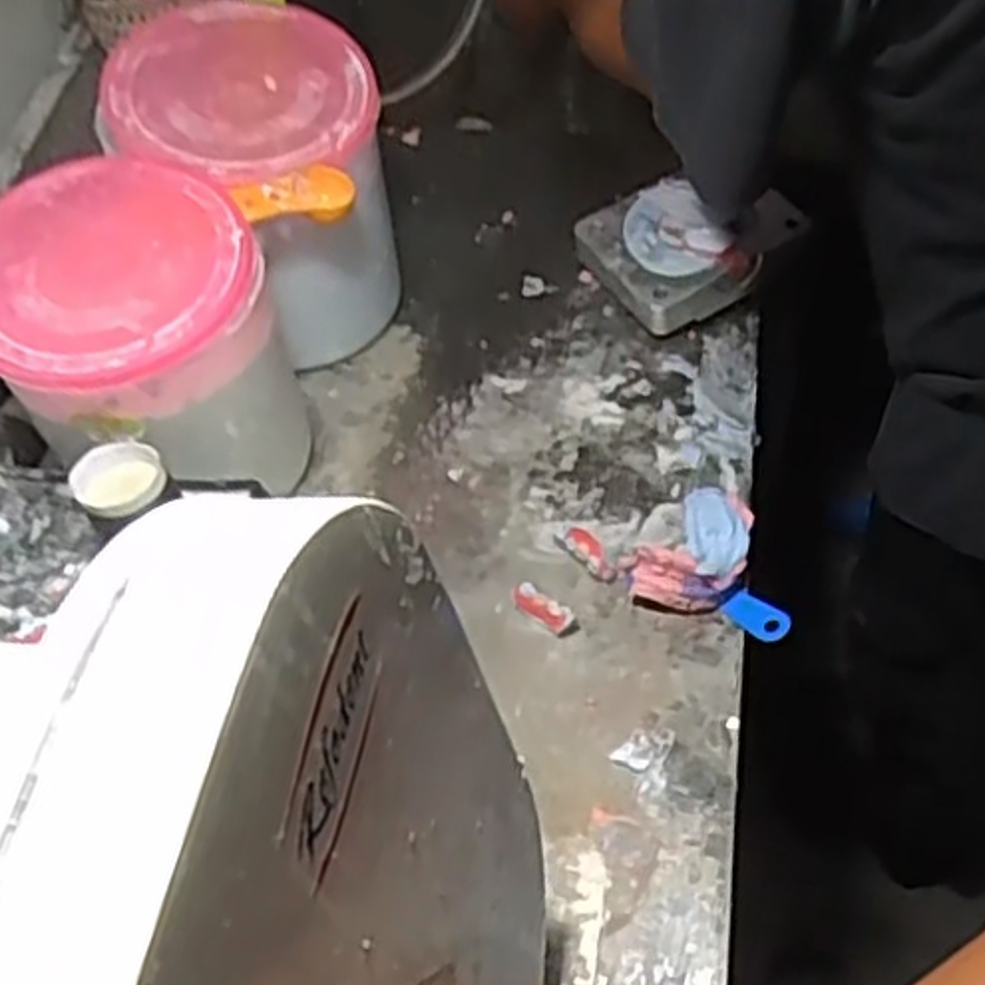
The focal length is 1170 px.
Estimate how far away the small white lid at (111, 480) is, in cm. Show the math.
Endpoints: (67, 479), (168, 479)
Physical span ≈ 4.9 cm
Apparent span = 168 − 67 = 101 px
Distance from the camera = focal length × physical span ÷ apparent span = 1170 × 4.9 ÷ 101 = 56.8 cm
